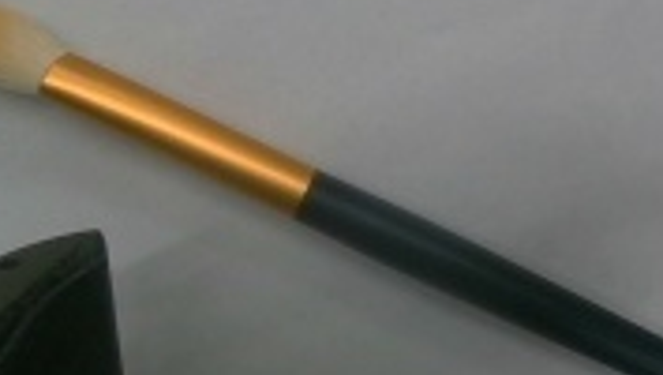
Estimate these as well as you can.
(1) What depth would a depth sensor at the camera report for the makeup brush at [425, 253]?
a) 6.7 cm
b) 11.2 cm
Solution: b
(2) How far into the scene is pixel [151, 196], counting from the camera?
a) 11.4 cm
b) 5.5 cm
c) 7.9 cm
d) 3.8 cm
Solution: a
(3) For this photo, is pixel [230, 268] or pixel [24, 279] closer to the camera?
a) pixel [230, 268]
b) pixel [24, 279]
Solution: b
(4) Tell me how far into the scene pixel [443, 316] sits, measured from the camera.
a) 5.8 cm
b) 3.0 cm
c) 11.5 cm
Solution: c
(5) What's the range from the camera to pixel [117, 241]?
a) 1.1 cm
b) 11.4 cm
c) 5.2 cm
d) 2.4 cm
Solution: b
(6) distance pixel [522, 365] and pixel [24, 279]
a) 6.9 cm
b) 3.5 cm
Solution: a
(7) Say how far pixel [151, 196] is from the makeup brush at [425, 253].
a) 1.8 cm
b) 16.4 cm
c) 7.9 cm
d) 3.8 cm
Solution: d
